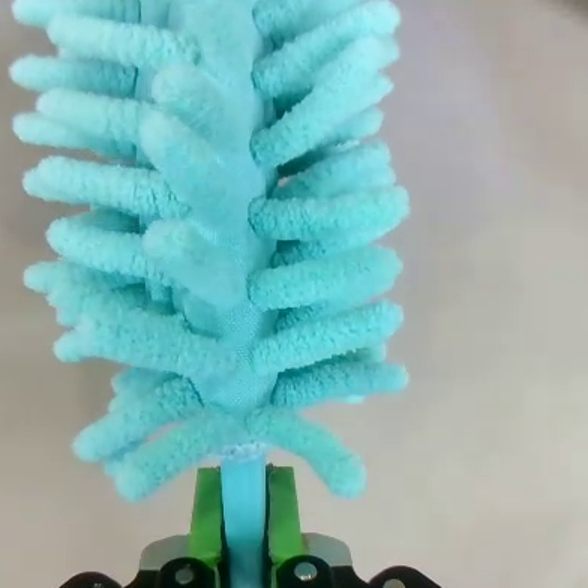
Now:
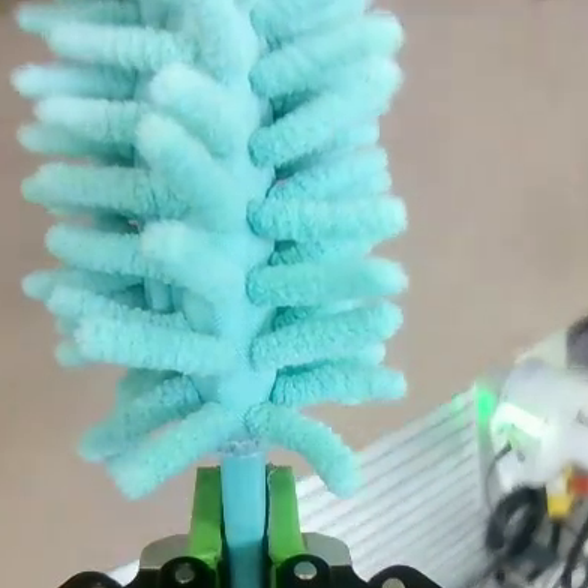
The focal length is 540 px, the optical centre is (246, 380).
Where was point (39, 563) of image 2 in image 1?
out of view
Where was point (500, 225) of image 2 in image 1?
out of view
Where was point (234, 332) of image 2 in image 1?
moved
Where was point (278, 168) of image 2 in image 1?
moved
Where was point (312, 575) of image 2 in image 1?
on the gripper
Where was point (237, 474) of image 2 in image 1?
moved
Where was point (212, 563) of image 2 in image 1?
on the gripper
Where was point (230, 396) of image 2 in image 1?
moved
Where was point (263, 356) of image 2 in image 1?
moved
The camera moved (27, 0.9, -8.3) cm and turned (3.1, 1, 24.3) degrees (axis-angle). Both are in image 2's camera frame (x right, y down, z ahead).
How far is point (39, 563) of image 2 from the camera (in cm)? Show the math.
Same point in image 1: out of view, so can't triangulate
Depth by eye ≈ 38.9 cm
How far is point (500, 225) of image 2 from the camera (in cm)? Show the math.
Same point in image 1: out of view, so can't triangulate
Depth by eye ≈ 50.6 cm
